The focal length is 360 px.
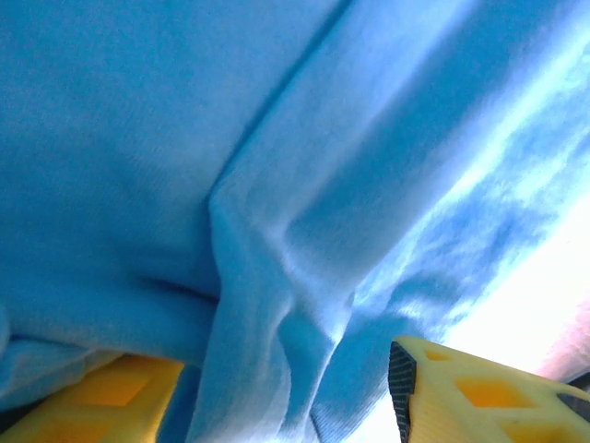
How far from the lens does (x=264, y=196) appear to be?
0.07 meters

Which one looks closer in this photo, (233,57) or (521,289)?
(233,57)

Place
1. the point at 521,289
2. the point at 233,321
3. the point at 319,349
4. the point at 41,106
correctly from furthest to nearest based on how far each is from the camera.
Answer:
the point at 521,289 > the point at 319,349 > the point at 233,321 > the point at 41,106

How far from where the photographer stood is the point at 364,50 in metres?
0.07

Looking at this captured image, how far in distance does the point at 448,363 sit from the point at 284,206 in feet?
0.15

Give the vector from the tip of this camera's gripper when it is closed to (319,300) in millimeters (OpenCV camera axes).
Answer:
(5, -13, 3)

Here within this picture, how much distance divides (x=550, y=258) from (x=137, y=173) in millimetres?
169

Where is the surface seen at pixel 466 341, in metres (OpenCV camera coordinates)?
(0.080, 0.056, 0.165)

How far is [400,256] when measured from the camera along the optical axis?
0.11m

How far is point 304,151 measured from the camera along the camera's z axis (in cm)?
7.4

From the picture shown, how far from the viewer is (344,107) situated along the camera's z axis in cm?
7.4

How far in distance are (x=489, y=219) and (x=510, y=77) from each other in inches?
1.93

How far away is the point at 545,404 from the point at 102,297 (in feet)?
0.26

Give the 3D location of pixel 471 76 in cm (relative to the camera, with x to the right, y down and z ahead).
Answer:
(4.1, -3.3, 8.2)

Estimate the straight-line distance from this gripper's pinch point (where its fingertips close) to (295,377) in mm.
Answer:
14

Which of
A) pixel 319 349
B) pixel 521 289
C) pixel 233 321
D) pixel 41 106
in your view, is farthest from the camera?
pixel 521 289

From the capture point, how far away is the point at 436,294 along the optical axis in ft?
0.40

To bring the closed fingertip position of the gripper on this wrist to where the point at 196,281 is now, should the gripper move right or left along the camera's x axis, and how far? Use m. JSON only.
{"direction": "left", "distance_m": 0.022}

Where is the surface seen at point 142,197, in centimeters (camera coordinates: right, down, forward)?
(-2.7, -0.4, 6.3)

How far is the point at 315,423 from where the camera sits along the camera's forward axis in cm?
12.6

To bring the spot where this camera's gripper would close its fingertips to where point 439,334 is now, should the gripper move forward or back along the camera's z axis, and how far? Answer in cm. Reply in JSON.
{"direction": "forward", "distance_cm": 4.9}

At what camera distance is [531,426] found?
0.06 meters

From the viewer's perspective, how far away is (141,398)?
61 mm

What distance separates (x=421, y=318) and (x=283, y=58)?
0.332 feet

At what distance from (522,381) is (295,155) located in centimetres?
6.0

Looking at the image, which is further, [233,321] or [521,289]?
[521,289]
